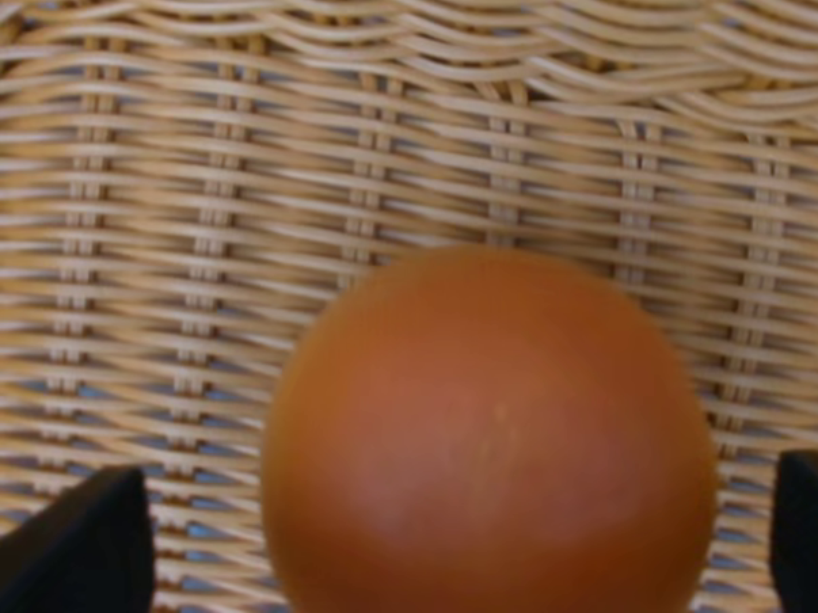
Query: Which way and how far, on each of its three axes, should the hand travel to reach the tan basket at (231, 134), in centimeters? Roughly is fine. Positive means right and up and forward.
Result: -4, +4, +6
